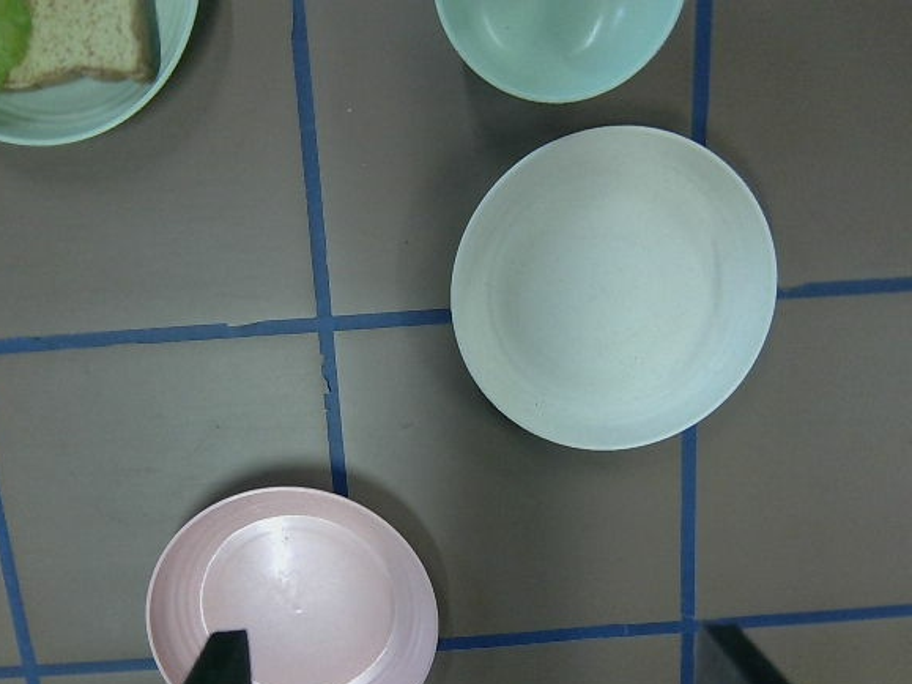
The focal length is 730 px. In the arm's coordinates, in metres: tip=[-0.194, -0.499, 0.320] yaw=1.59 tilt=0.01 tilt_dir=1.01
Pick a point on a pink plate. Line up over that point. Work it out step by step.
Pink plate: at (293, 566)
Spot straight below the gripper: (429, 407)
Offset right in the image: about -0.096 m
Offset up in the image: about -0.111 m
Image right, in the arm's axes = (cos(yaw), sin(yaw)) = (cos(1.59), sin(1.59)) = (-0.019, 1.000)
Image up, in the arm's axes = (-sin(yaw), cos(yaw)) = (-1.000, -0.019)
Move = offset right * image right + offset up * image up = -0.096 * (-0.019, 1.000) + (-0.111) * (-1.000, -0.019) = (0.113, -0.094) m
Goal = tip + move = (-0.194, -0.499) + (0.113, -0.094) = (-0.081, -0.593) m
Length of the move = sqrt(0.113^2 + (-0.094)^2) = 0.147 m
Lined up before the move (within 0.02 m)? 0.147 >= 0.02, so no
